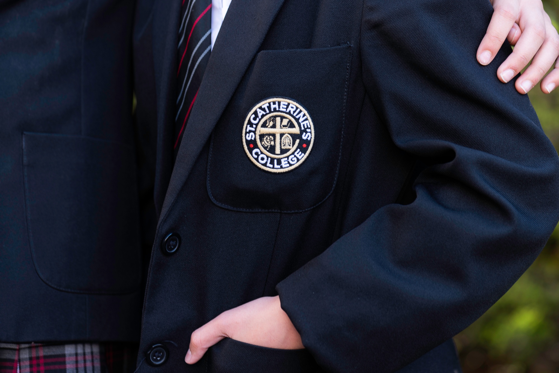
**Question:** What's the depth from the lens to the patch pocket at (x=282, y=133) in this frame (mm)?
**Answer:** 559 millimeters

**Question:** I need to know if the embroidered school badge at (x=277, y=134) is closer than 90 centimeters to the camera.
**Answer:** yes

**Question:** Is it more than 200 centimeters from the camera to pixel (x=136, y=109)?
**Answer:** no

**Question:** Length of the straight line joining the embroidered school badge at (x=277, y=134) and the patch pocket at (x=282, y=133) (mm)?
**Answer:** 4 millimeters

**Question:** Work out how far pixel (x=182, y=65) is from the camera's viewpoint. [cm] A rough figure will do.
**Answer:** 65 centimeters

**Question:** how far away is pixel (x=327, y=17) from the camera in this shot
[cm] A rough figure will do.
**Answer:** 56 centimeters

